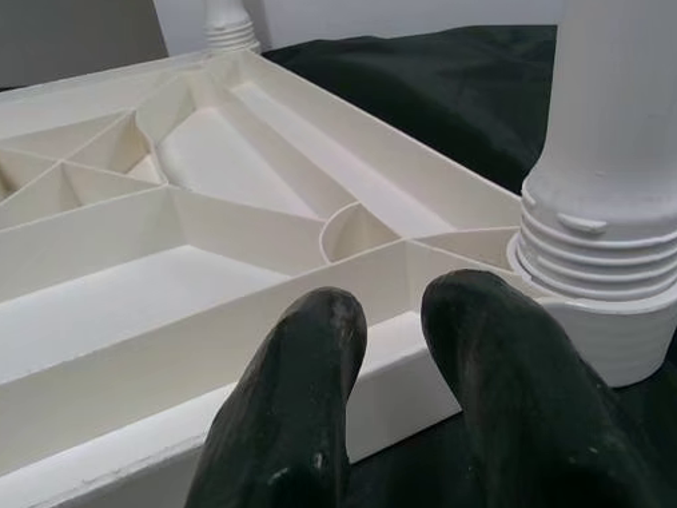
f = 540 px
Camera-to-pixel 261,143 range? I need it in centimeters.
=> Around 33.8 centimetres
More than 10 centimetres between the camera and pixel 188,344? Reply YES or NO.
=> YES
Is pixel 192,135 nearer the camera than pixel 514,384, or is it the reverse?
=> Pixel 514,384
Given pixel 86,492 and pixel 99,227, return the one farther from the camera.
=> Pixel 99,227
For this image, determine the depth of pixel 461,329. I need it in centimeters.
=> Around 8.4 centimetres
